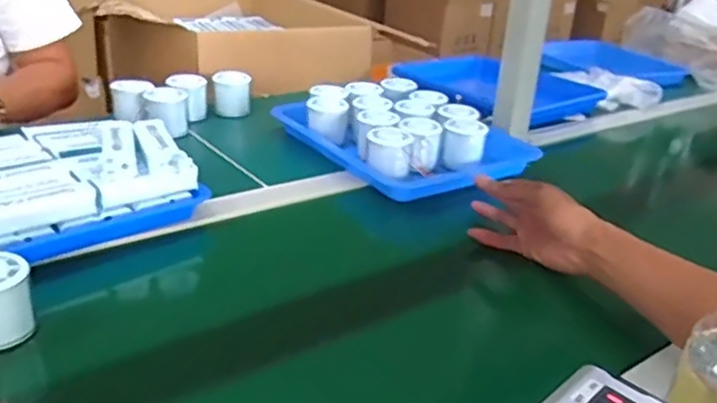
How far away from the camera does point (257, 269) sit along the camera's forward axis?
77.7cm

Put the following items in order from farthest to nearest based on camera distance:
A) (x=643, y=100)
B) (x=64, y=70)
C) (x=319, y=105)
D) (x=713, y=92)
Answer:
(x=713, y=92) → (x=643, y=100) → (x=64, y=70) → (x=319, y=105)

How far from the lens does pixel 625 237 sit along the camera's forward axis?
58.9cm

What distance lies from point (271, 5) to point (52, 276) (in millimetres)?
1041

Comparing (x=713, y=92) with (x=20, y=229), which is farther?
(x=713, y=92)

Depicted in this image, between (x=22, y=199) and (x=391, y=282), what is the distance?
0.356 m

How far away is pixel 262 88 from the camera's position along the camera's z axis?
3.684 ft

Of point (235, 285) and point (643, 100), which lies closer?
point (235, 285)

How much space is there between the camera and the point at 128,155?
2.188 feet

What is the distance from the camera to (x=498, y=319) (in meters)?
0.700

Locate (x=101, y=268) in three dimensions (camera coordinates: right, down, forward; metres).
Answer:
(-0.262, 0.069, 0.689)

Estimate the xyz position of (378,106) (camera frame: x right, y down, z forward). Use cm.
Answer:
(3.0, -13.3, 92.8)

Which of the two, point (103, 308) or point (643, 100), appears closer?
point (103, 308)

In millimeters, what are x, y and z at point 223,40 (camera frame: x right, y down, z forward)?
(-212, -254, 1063)

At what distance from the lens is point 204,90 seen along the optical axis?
99.5cm

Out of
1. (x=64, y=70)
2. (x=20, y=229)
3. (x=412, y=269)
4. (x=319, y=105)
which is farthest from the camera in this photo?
(x=64, y=70)

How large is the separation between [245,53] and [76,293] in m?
0.534

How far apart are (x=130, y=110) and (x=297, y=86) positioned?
12.01 inches

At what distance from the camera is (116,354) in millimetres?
721

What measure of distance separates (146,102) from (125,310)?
12.78 inches

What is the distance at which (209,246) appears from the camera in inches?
29.25

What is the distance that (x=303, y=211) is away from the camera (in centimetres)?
78.3

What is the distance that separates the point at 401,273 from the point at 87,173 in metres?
0.333
